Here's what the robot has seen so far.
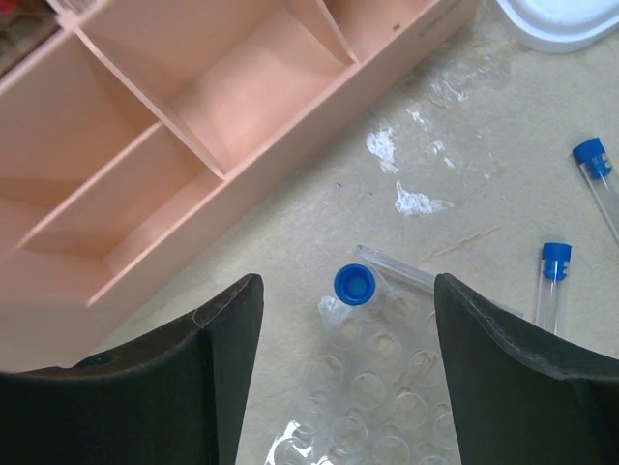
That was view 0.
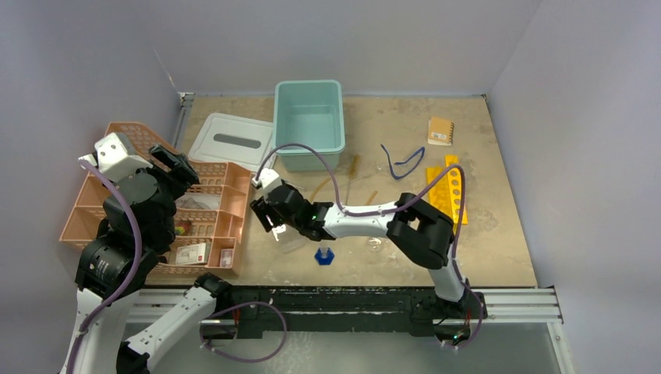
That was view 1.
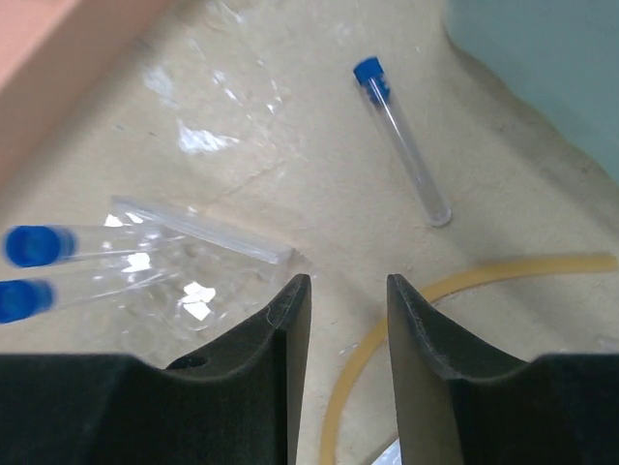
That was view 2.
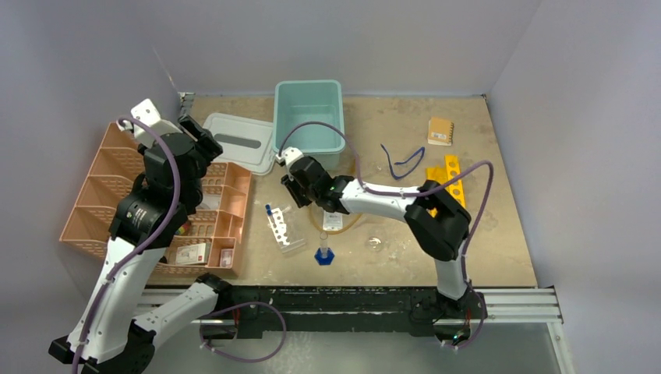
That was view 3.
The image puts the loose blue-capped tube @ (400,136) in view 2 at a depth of twenty centimetres.
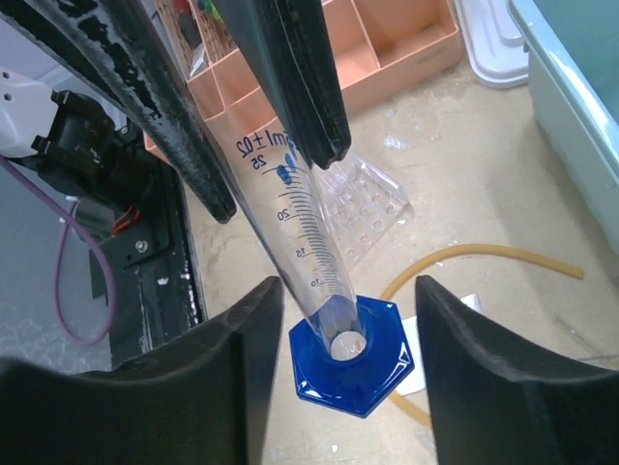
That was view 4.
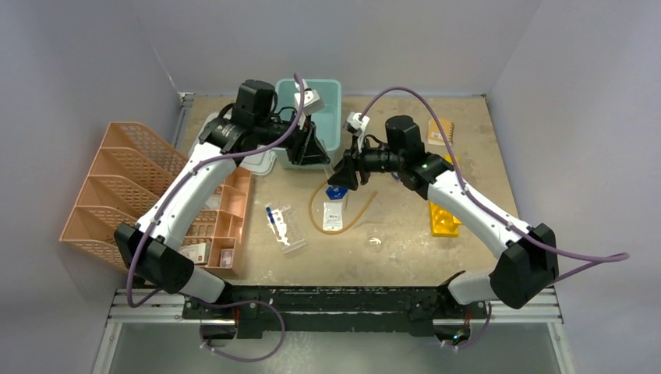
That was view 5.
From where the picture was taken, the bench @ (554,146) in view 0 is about twenty centimetres away.
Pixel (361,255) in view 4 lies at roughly forty centimetres from the camera.
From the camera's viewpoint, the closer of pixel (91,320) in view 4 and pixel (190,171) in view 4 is pixel (190,171) in view 4.
